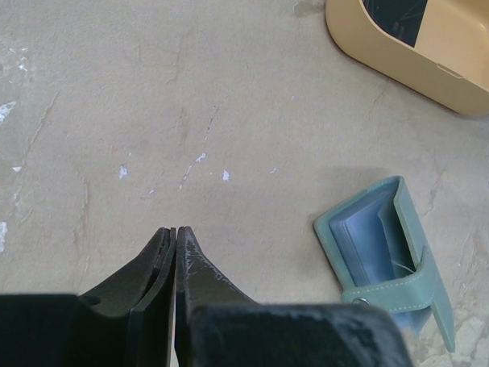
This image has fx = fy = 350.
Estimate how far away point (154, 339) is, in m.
0.06
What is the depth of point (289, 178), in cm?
25.8
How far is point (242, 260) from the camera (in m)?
0.24
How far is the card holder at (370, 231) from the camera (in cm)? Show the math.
Actual size ≈ 6.4 cm
Opposite edges: (342, 294), (434, 259)
Size in the image = √((434 − 342)² + (294 − 259)²) = 98 px
Depth = focal length × actual size ÷ size in the image = 350 × 6.4 ÷ 98 = 22.9 cm
